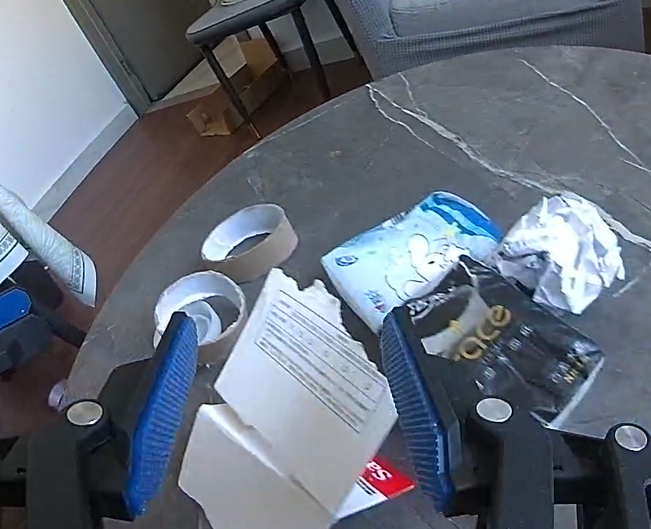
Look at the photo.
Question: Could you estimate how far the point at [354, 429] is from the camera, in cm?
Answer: 14.4 centimeters

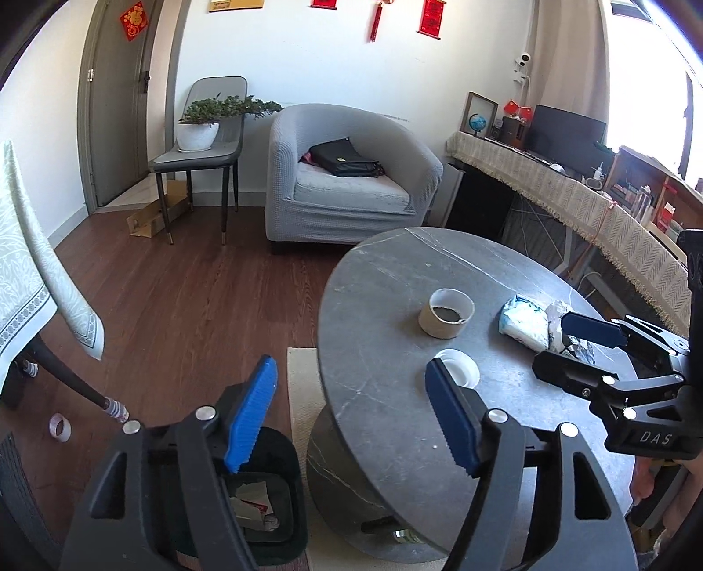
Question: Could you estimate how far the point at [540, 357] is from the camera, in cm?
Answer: 12.0 centimeters

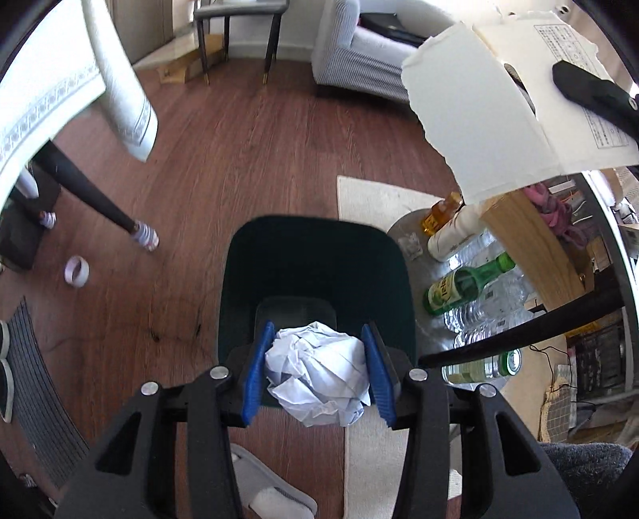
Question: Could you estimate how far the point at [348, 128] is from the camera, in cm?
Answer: 86.8 centimeters

